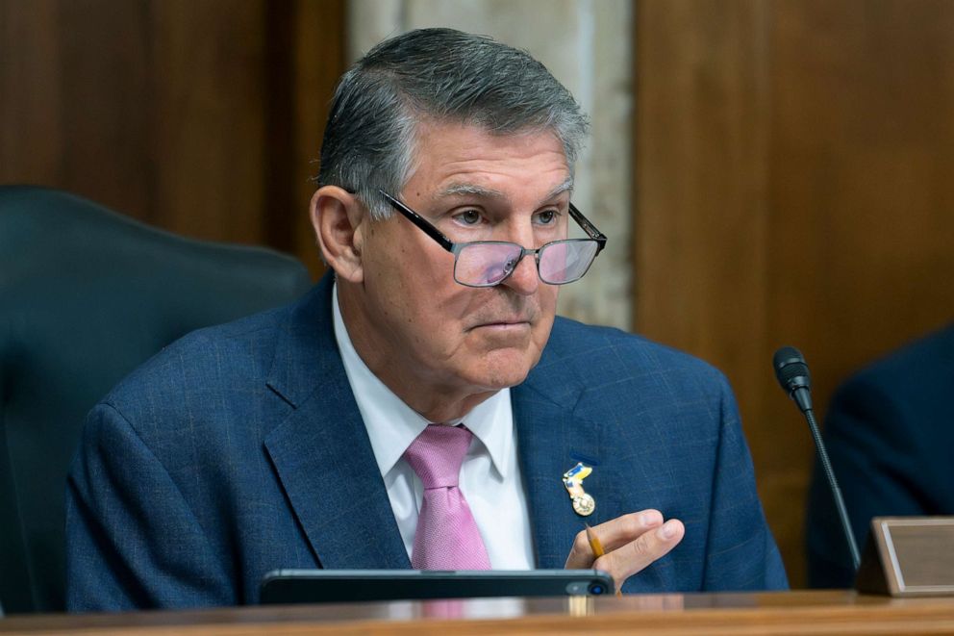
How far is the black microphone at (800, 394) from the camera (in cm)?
489.2
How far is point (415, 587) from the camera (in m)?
4.652
